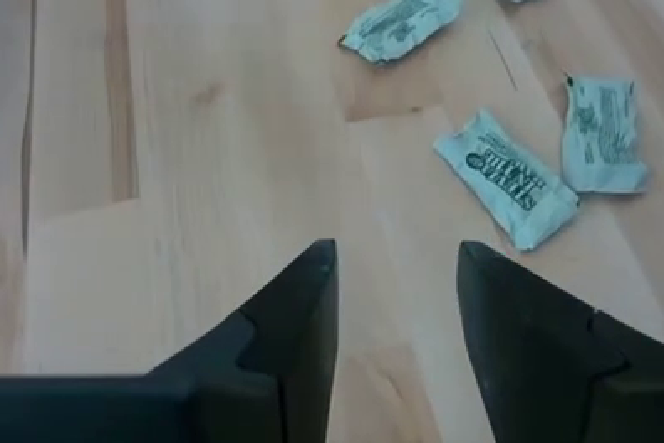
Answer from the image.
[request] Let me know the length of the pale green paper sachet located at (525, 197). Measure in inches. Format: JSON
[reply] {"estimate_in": 2.1}
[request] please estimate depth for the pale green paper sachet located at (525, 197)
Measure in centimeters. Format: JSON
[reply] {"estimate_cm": 20.7}
